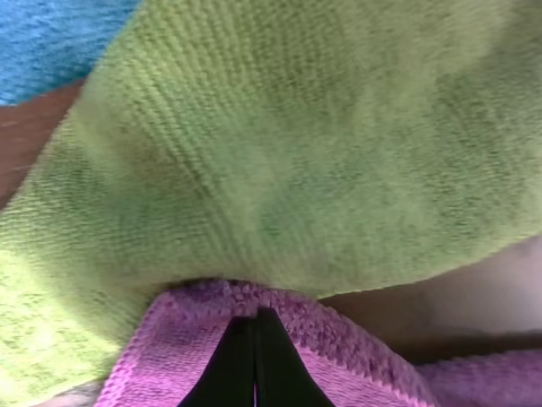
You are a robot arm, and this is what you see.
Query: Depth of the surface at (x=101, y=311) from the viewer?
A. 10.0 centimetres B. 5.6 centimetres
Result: A
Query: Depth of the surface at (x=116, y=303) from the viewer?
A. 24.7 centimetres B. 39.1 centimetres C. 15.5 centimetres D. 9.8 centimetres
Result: D
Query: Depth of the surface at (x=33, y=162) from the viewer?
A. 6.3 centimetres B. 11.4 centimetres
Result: B
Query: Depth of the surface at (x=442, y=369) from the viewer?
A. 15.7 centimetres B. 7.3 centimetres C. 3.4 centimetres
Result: A
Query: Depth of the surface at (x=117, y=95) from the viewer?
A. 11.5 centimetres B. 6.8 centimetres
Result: B
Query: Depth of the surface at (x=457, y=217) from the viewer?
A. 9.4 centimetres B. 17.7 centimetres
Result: A
